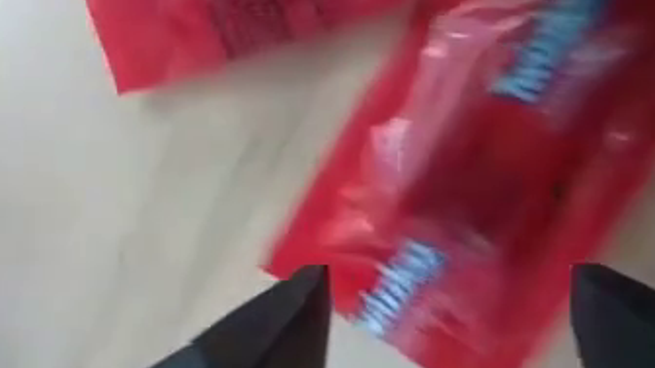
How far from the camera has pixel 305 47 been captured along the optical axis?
0.419 ft

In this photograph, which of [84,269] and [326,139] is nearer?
[326,139]

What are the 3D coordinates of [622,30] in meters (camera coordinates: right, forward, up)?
(0.054, 0.109, 0.028)

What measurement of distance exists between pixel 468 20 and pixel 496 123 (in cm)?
2.0

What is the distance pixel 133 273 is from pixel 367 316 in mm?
56

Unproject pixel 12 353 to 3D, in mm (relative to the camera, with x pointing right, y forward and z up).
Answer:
(-76, 163, -42)

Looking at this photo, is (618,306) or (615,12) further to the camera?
(615,12)

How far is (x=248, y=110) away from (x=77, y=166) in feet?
0.140

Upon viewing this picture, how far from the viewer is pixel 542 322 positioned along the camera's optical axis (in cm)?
12.6

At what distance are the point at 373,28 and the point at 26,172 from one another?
0.281ft

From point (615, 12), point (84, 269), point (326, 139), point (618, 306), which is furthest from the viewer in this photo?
point (84, 269)

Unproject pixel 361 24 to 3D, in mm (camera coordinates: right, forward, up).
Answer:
(7, 124, 31)

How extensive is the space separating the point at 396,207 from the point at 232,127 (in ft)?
0.127

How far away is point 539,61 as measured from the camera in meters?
0.113

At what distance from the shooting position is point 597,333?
0.091 metres

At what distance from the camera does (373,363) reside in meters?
0.140

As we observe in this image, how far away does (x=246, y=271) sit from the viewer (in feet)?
0.468

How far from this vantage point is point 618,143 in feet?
0.374

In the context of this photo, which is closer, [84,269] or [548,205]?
[548,205]

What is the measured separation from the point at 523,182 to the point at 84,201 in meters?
0.097

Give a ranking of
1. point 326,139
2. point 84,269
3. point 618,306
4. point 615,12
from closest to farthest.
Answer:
point 618,306 < point 615,12 < point 326,139 < point 84,269

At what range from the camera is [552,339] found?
0.129 m

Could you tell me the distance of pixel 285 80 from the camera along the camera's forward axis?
0.428ft
